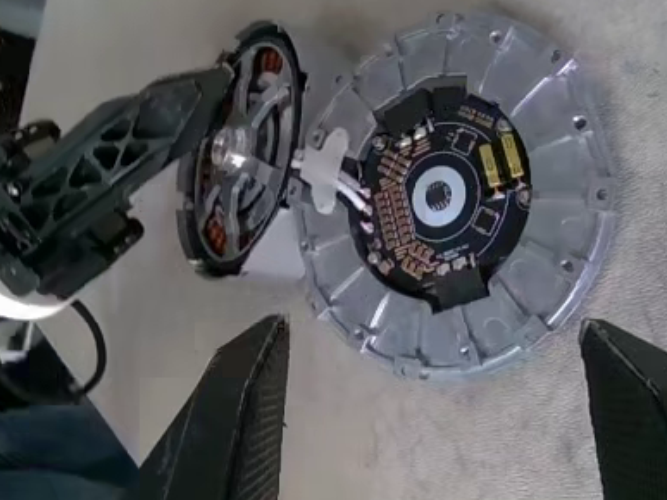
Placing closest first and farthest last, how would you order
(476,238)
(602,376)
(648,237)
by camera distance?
(602,376) < (648,237) < (476,238)

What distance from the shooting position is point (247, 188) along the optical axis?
0.227 meters

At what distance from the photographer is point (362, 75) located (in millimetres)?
218

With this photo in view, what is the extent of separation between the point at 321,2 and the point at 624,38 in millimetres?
135

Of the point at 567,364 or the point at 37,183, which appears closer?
the point at 567,364

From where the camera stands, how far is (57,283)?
22.8cm

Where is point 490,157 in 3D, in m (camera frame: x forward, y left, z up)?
(0.184, -0.043, 0.025)

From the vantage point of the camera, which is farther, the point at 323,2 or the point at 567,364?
the point at 323,2

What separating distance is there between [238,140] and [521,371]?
11.5 centimetres

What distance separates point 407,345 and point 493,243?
0.129 feet

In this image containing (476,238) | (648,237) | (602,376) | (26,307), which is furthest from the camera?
(26,307)

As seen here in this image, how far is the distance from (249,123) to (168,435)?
0.522ft

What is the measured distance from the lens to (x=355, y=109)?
21.6cm

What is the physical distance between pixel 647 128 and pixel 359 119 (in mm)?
89

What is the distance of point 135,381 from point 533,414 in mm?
249

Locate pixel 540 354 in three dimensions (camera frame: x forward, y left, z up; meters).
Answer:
(0.172, -0.053, -0.027)

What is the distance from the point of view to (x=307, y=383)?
0.237 meters

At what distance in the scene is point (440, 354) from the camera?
0.189m

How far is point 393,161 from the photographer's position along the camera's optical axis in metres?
0.205

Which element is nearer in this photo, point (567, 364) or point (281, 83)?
point (567, 364)

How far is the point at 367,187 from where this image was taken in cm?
20.9

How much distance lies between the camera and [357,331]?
8.19 inches

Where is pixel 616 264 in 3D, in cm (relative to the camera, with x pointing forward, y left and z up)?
(15.6, -6.6, -0.3)
